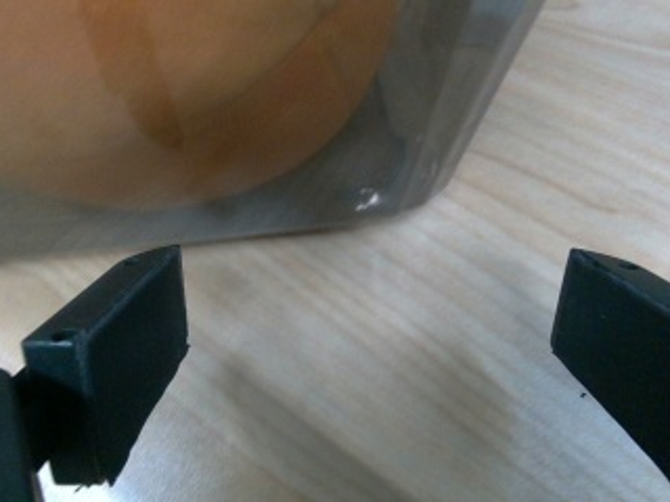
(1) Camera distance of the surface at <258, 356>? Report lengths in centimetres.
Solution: About 11.8cm
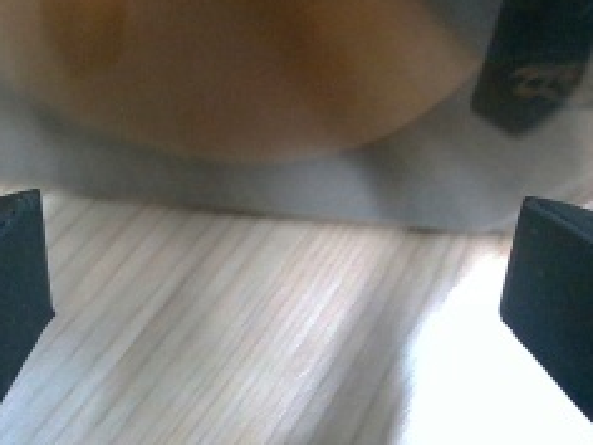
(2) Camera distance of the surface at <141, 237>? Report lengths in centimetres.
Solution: About 13.2cm
